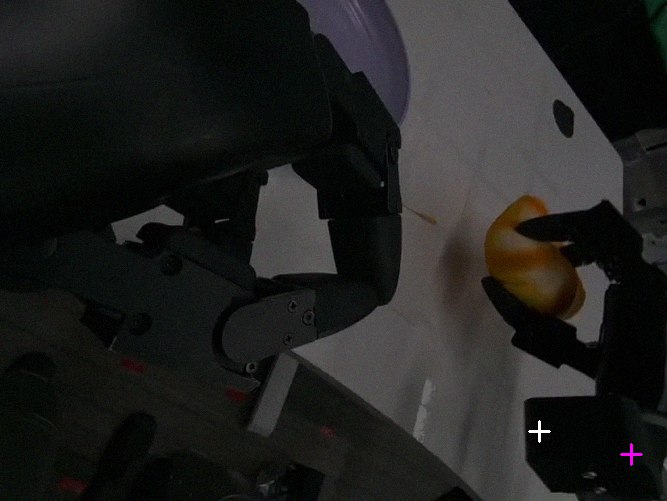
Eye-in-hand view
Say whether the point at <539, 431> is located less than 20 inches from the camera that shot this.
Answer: Yes.
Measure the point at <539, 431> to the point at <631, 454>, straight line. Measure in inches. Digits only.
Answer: 1.6
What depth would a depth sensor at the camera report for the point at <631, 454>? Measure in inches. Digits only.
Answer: 7.8
